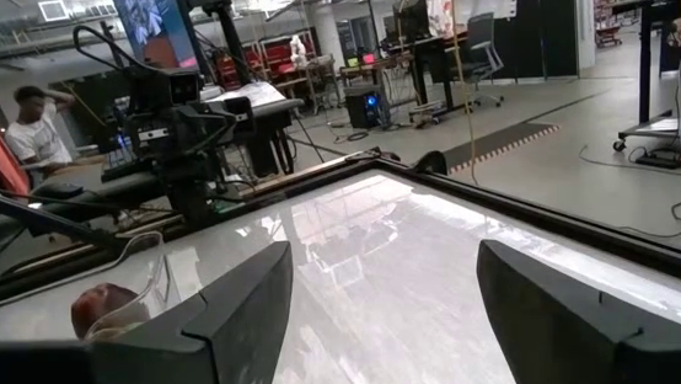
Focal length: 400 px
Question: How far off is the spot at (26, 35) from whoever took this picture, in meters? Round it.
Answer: Roughly 4.41 m.

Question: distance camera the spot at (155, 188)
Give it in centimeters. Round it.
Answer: It's about 105 cm away.

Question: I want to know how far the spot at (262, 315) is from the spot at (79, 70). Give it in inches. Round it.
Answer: Approximately 217 in.

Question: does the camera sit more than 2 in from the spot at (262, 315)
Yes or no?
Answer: Yes.

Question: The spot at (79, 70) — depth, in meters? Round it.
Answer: Approximately 4.54 m.

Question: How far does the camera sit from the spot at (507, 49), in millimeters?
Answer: I'd say 5625 mm.

